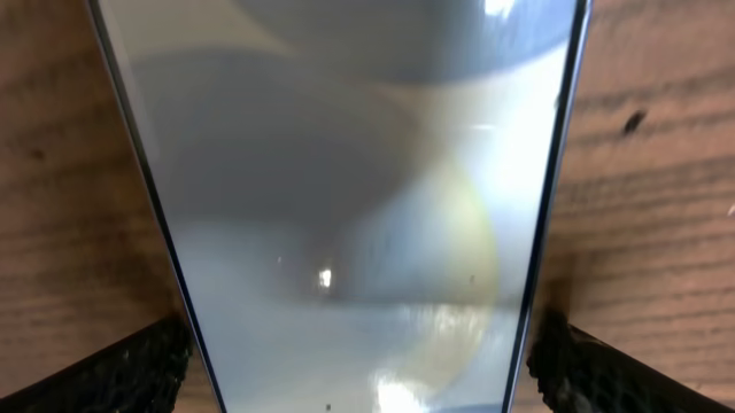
How much should the claw move across and up or down to aim at the phone?
0cm to the left, 6cm up.
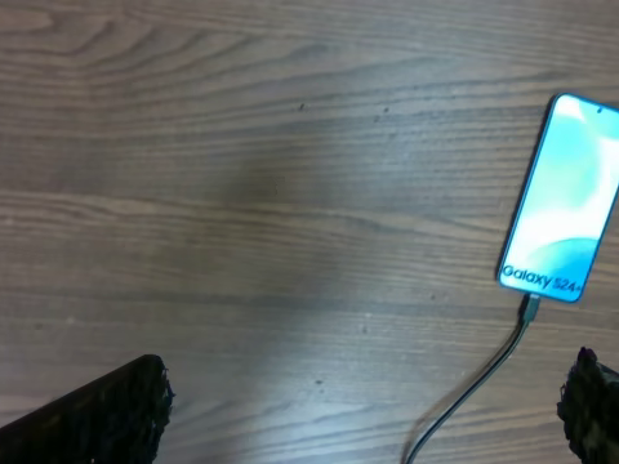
How much should the claw move across and up or down to aim at the phone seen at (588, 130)?
17cm to the right, 0cm up.
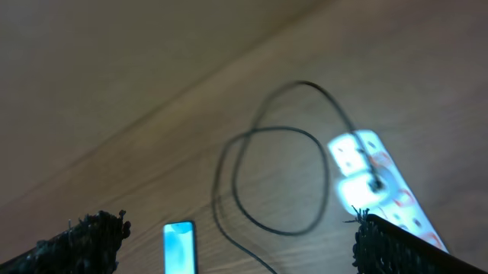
How much should the claw move across and up or down to aim at the phone seen at (178, 231)?
13cm to the left, 30cm down.
